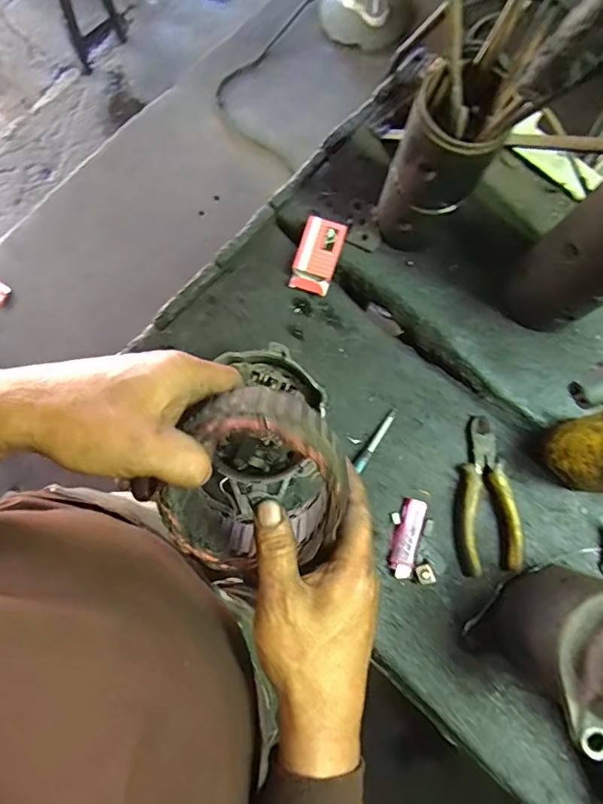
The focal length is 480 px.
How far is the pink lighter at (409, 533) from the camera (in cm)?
49.4
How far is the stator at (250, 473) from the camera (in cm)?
30.6
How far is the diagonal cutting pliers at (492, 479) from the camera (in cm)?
49.5
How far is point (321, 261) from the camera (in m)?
0.517
